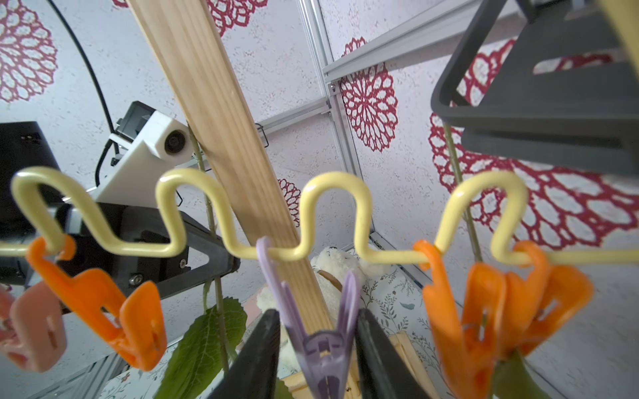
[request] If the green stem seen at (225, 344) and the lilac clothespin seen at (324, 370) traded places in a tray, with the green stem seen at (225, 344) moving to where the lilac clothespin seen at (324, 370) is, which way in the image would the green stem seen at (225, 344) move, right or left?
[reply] Right
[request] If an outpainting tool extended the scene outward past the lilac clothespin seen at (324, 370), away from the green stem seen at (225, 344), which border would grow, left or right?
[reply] Right
